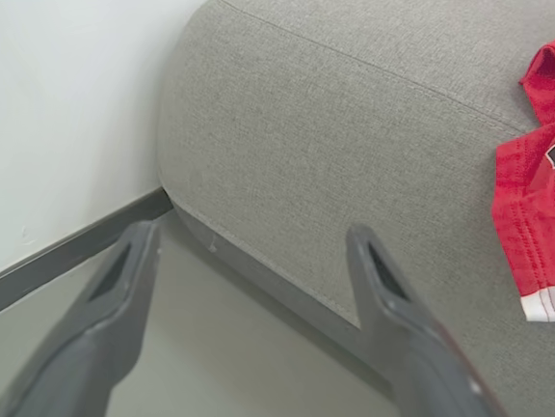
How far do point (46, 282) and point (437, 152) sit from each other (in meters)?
0.460

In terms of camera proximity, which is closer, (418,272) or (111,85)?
(418,272)

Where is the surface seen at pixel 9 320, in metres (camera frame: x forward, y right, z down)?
(0.501, -0.300, 0.126)

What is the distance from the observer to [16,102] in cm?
40.3

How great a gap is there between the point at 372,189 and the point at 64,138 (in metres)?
0.310

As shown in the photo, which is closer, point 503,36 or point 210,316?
point 503,36

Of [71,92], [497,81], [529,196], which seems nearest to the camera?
[529,196]

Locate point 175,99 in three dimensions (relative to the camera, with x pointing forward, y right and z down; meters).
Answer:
(0.456, -0.099, -0.106)

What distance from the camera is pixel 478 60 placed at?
358mm

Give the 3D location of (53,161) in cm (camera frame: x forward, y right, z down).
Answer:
(47.0, -23.0, -4.8)

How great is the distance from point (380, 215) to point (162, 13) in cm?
31.0

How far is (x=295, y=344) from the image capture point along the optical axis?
21.88 inches

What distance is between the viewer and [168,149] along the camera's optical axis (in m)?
0.484

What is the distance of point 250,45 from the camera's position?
15.78 inches

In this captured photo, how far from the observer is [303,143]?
1.279ft

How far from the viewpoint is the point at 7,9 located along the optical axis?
0.355 meters

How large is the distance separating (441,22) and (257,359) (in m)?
0.384

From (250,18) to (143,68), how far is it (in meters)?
0.155

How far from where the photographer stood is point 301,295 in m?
0.461

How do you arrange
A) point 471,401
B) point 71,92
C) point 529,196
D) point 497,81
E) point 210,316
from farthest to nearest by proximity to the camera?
point 210,316 > point 71,92 > point 497,81 > point 529,196 > point 471,401

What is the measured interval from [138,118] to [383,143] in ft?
0.994

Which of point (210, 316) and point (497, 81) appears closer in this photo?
point (497, 81)

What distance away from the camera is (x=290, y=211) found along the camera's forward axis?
422 millimetres
